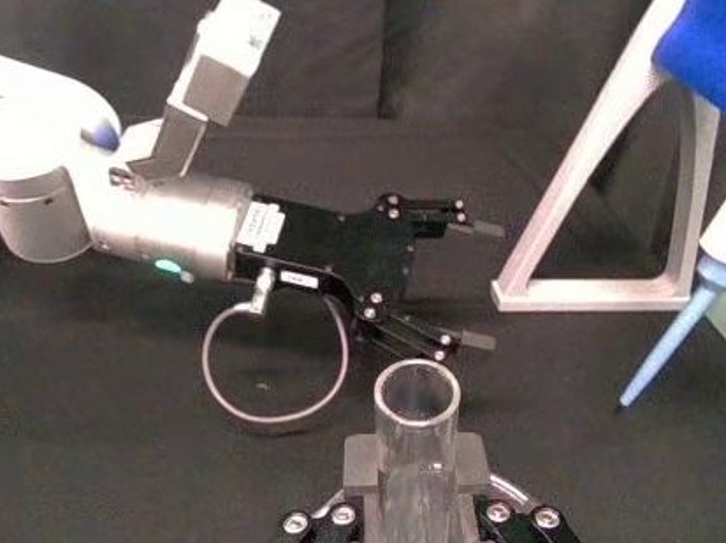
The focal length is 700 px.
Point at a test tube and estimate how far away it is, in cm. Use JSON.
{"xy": [415, 389], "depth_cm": 14.6}
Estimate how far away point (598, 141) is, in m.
0.467
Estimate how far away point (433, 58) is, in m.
0.798
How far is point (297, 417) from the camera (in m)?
0.415
